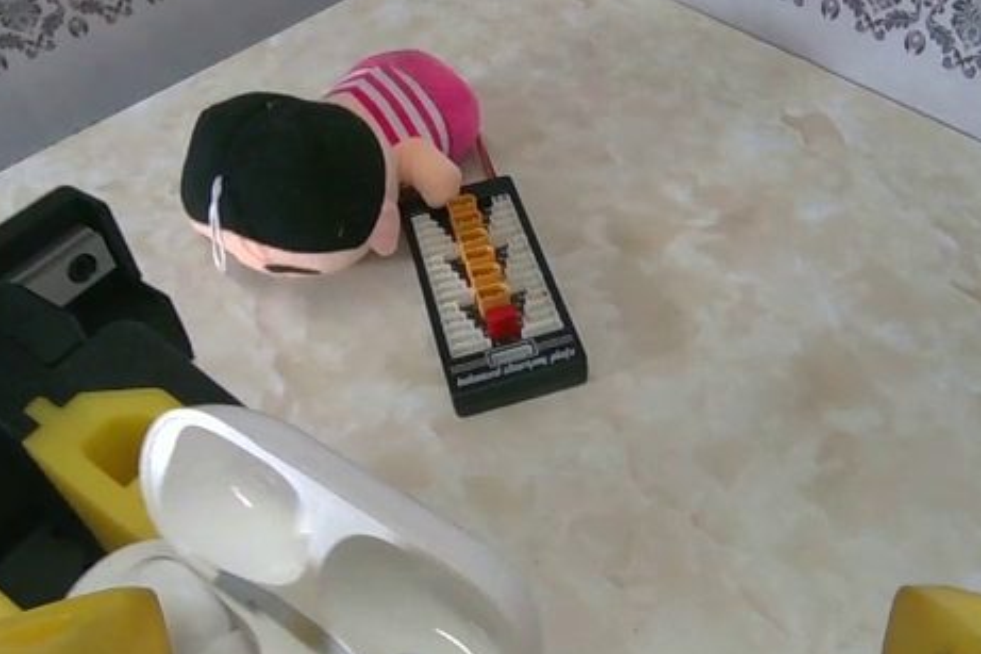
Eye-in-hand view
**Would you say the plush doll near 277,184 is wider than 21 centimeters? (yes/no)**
no

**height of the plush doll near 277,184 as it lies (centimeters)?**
9.6

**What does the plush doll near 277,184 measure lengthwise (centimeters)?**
17.2

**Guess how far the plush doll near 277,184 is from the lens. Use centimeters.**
40.1

